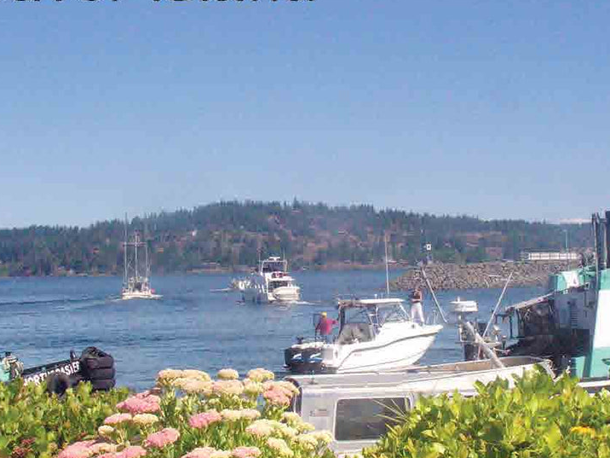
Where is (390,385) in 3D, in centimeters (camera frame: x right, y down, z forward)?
(119, 218, 1442)

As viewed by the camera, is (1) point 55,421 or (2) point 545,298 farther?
(2) point 545,298

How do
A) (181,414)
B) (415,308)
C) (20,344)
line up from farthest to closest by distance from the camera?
(20,344) → (415,308) → (181,414)

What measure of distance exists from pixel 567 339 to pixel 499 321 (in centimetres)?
465

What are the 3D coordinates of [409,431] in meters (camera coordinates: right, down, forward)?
(0.73, 1.41, 7.19)

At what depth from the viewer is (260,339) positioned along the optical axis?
233 ft

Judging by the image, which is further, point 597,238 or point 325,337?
point 325,337

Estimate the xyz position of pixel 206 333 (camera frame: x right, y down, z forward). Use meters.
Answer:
(-7.29, 7.78, 78.49)

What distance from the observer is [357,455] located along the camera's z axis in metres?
7.16

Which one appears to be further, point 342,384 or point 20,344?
point 20,344

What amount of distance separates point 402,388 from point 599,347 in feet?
24.2

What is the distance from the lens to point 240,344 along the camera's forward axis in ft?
219

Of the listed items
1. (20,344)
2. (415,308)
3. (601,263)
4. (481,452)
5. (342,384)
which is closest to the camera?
(481,452)

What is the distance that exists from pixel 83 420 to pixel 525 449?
3.67 metres

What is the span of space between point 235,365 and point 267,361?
7.05 ft

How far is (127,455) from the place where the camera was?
665cm

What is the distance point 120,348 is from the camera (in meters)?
65.7

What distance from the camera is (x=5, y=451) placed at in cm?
816

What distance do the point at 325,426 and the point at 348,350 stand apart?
2118cm

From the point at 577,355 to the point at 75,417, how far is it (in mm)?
15381

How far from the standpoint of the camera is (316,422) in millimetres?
13298

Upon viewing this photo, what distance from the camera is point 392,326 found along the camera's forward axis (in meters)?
35.6

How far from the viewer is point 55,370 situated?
29.6 m
